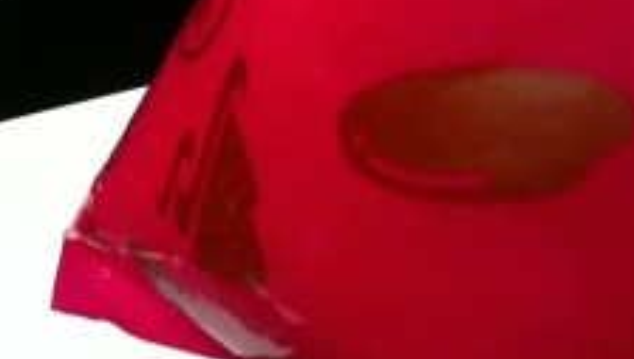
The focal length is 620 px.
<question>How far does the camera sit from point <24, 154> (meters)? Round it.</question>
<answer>0.34 m</answer>
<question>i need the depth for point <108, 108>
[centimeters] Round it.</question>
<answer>38 cm</answer>
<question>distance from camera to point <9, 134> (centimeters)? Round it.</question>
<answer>36 cm</answer>
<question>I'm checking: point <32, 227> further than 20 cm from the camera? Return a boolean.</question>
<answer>true</answer>
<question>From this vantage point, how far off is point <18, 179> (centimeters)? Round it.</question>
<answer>32 cm</answer>
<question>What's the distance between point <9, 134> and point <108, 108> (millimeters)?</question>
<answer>61 mm</answer>
